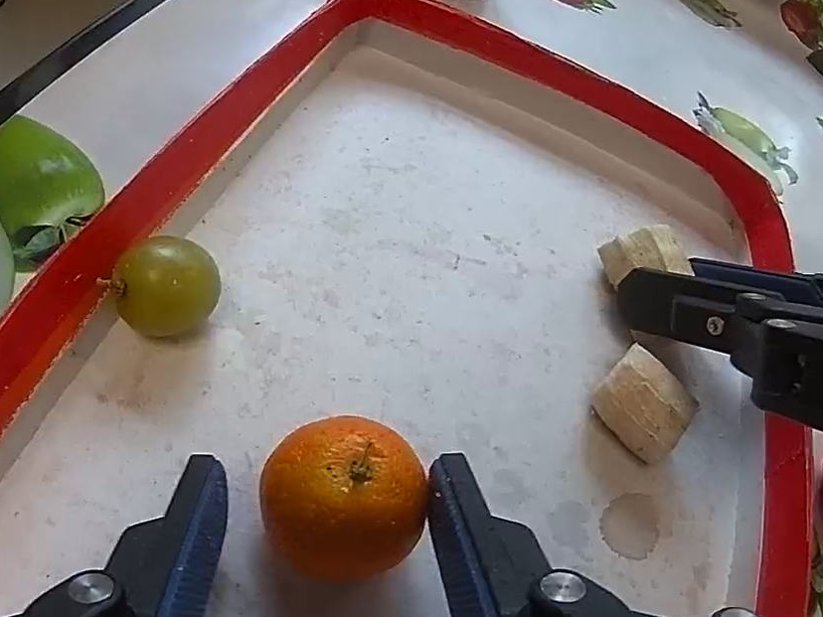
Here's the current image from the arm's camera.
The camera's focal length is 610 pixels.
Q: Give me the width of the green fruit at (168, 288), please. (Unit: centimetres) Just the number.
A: 2.8
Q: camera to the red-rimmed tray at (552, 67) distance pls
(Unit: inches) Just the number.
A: 9.1
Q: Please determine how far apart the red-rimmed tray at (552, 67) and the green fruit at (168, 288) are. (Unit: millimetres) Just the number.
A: 187
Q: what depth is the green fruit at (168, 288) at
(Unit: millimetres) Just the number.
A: 146
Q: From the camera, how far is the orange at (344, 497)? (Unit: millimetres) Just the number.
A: 112
